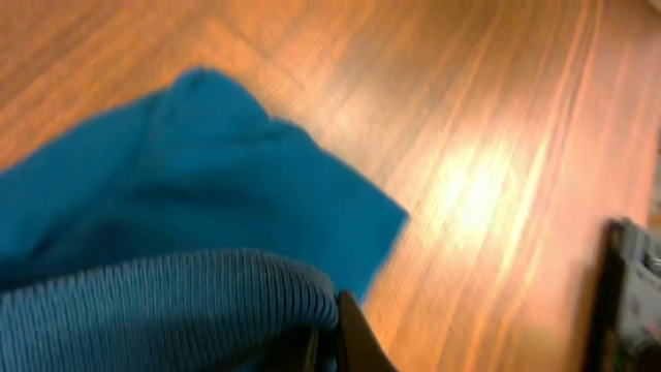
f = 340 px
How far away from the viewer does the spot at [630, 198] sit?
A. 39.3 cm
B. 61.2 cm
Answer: A
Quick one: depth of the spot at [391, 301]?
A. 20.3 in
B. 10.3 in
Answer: B
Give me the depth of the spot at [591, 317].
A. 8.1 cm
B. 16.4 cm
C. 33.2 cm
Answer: C
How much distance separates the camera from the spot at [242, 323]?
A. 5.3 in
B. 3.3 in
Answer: B
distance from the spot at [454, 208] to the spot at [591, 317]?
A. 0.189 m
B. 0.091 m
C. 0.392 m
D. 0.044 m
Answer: A
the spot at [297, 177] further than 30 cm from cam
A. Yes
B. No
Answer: B
